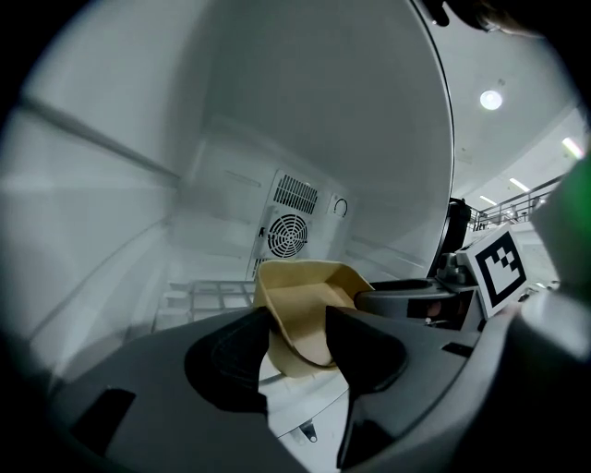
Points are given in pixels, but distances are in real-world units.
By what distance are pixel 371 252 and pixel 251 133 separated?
1.052 ft

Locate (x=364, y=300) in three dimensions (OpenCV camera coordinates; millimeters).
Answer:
(78, 73, 149)

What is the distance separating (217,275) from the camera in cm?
20.0

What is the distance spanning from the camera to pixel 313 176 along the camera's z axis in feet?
0.81

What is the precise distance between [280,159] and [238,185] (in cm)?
7.8

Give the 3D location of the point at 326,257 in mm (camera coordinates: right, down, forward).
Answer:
(69, 45, 340)

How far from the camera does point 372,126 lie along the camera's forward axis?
10.2 cm

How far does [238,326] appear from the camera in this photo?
6.4 centimetres

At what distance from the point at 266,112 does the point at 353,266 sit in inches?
13.24

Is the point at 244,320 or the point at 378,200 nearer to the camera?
the point at 244,320

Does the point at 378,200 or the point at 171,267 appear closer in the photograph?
the point at 171,267

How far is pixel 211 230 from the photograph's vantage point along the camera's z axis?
7.02 inches

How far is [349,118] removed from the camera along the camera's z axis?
105mm

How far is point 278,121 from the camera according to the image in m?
0.14

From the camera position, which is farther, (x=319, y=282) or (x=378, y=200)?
(x=378, y=200)

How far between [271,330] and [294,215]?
186 mm

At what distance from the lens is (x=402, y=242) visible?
247mm

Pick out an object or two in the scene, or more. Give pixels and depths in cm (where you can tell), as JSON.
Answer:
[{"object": "wire shelf", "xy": [199, 298]}, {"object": "container", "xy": [304, 283], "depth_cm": 15.3}]
